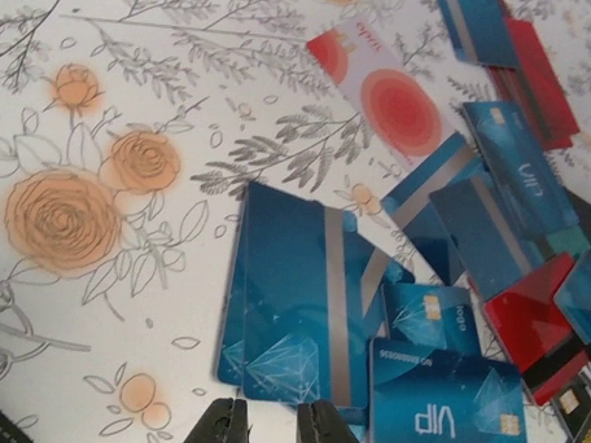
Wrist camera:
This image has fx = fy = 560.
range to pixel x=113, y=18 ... 23.6 centimetres
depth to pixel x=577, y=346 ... 30.0 centimetres
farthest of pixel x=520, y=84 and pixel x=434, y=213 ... pixel x=520, y=84
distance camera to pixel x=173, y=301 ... 20.1 centimetres
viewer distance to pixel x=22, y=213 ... 18.6 centimetres
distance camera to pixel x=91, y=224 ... 19.7 centimetres
